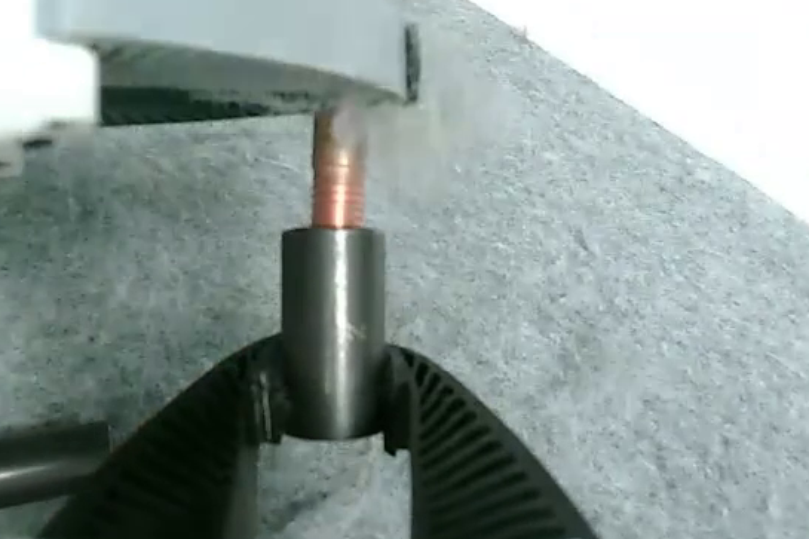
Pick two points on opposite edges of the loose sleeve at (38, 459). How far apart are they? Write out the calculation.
Physical span ≈ 1.9 cm
Edges: (32, 428), (46, 499)
Span in the image = √((46 - 32)² + (499 - 428)²) = 72 px
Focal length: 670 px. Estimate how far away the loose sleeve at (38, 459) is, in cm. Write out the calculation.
Depth = focal length · physical span / span in the image = 670 · 1.9 / 72 = 17.7 cm
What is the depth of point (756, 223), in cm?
38.8
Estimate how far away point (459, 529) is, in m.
0.082
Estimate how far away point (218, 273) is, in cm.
24.7
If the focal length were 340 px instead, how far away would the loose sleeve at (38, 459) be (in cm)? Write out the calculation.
Depth = focal length · physical span / span in the image = 340 · 1.9 / 72 = 9.0 cm
